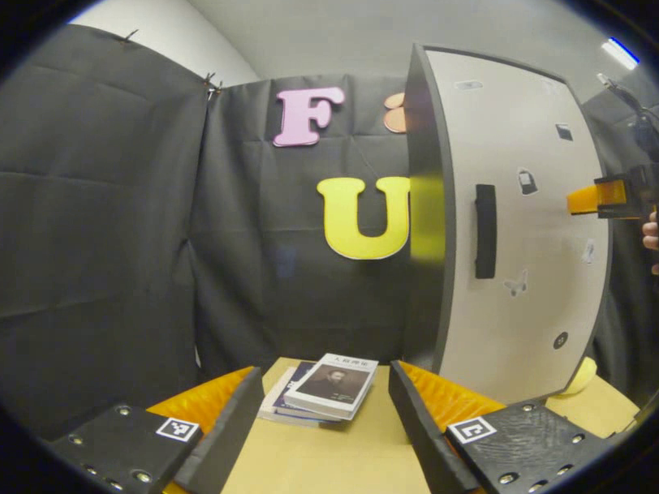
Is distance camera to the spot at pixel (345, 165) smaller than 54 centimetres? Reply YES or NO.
NO
